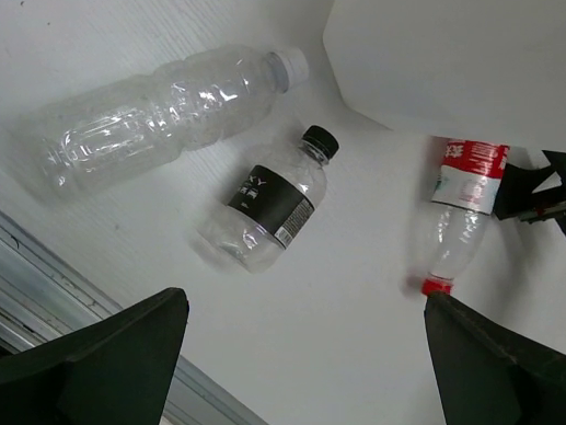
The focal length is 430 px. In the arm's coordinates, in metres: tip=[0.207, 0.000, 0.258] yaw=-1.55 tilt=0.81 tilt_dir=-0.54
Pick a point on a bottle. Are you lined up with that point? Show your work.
Bottle: at (255, 227)
Where the gripper would land, going straight down: (172, 213)
Gap right in the picture: about 0.053 m
Gap up in the picture: about -0.007 m
Picture right, in the arm's axes = (cos(yaw), sin(yaw)) = (cos(-1.55), sin(-1.55)) = (0.021, -1.000)
Picture up, in the arm's axes = (-sin(yaw), cos(yaw)) = (1.000, 0.021)
Move = gap right * picture right + gap up * picture up = 0.053 * (0.021, -1.000) + (-0.007) * (1.000, 0.021) = (-0.006, -0.053) m
Goal = tip + move = (0.207, 0.000) + (-0.006, -0.053) = (0.201, -0.053) m
Distance to move = sqrt((-0.006)^2 + (-0.053)^2) = 0.053 m
Lined up (within 0.02 m)? 0.053 >= 0.02, so no
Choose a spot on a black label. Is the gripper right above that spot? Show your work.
Black label: at (265, 197)
Where the gripper would land, going straight down: (172, 213)
Gap right in the picture: about 0.062 m
Gap up in the picture: about 0.015 m
Picture right, in the arm's axes = (cos(yaw), sin(yaw)) = (cos(-1.55), sin(-1.55)) = (0.021, -1.000)
Picture up, in the arm's axes = (-sin(yaw), cos(yaw)) = (1.000, 0.021)
Move = gap right * picture right + gap up * picture up = 0.062 * (0.021, -1.000) + 0.015 * (1.000, 0.021) = (0.016, -0.062) m
Goal = tip + move = (0.207, 0.000) + (0.016, -0.062) = (0.223, -0.062) m
Distance to move = sqrt(0.016^2 + (-0.062)^2) = 0.064 m
Lined up (within 0.02 m)? 0.064 >= 0.02, so no
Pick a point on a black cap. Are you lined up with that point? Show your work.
Black cap: at (319, 137)
Where the gripper would land, going straight down: (172, 213)
Gap right in the picture: about 0.117 m
Gap up in the picture: about 0.063 m
Picture right, in the arm's axes = (cos(yaw), sin(yaw)) = (cos(-1.55), sin(-1.55)) = (0.021, -1.000)
Picture up, in the arm's axes = (-sin(yaw), cos(yaw)) = (1.000, 0.021)
Move = gap right * picture right + gap up * picture up = 0.117 * (0.021, -1.000) + 0.063 * (1.000, 0.021) = (0.065, -0.116) m
Goal = tip + move = (0.207, 0.000) + (0.065, -0.116) = (0.272, -0.116) m
Distance to move = sqrt(0.065^2 + (-0.116)^2) = 0.133 m
Lined up (within 0.02 m)? 0.133 >= 0.02, so no
